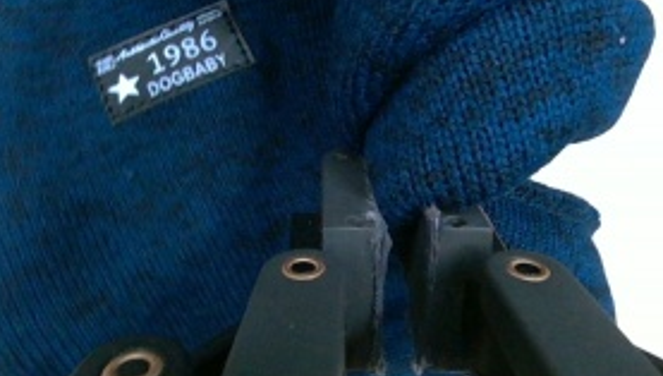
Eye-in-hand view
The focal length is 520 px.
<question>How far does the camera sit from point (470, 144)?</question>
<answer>7.9 cm</answer>
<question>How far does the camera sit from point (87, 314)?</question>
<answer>12.1 cm</answer>
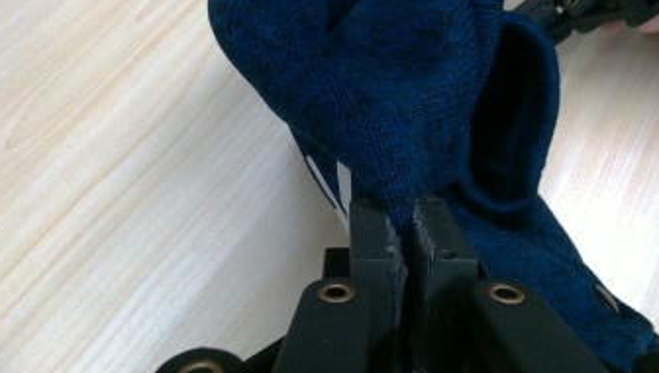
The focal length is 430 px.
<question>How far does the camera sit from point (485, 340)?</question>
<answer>6.4 cm</answer>
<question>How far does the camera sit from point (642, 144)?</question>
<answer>23.2 cm</answer>
